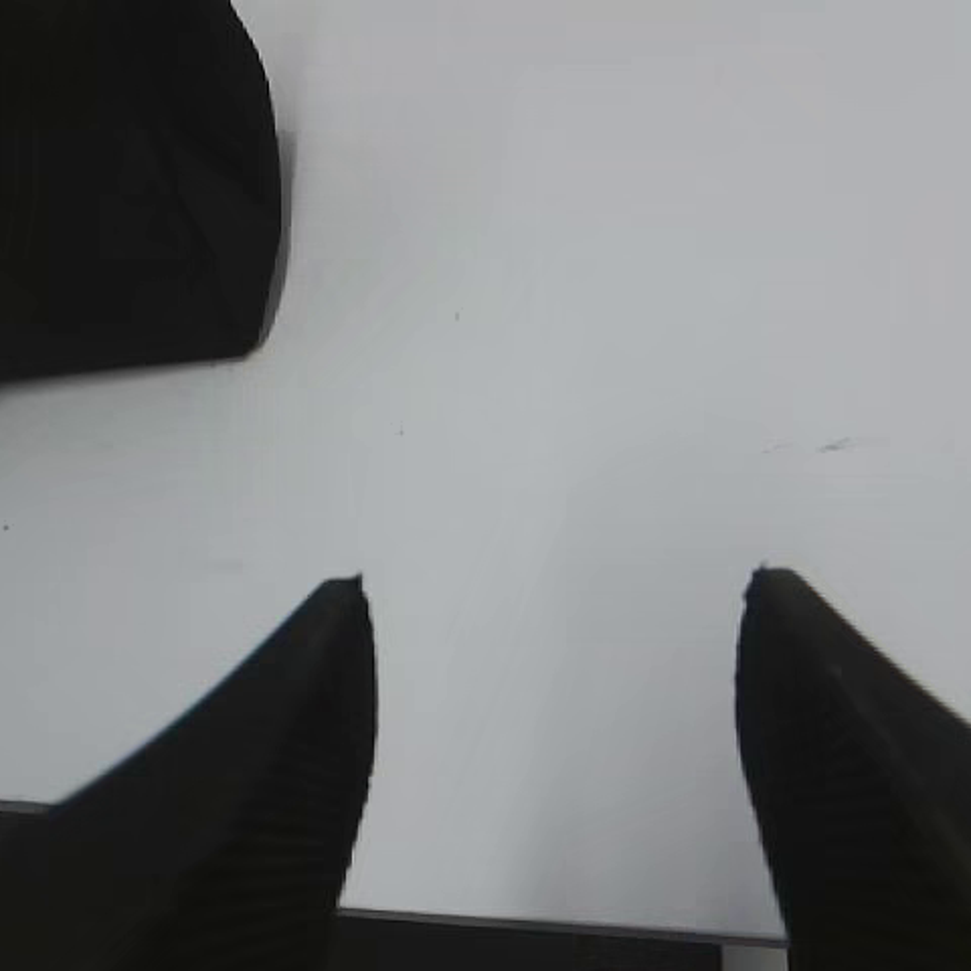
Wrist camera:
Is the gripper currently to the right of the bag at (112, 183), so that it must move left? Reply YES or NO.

YES

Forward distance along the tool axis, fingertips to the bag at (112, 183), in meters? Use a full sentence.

The axial distance from the jaws to the bag at (112, 183) is 0.274 meters.

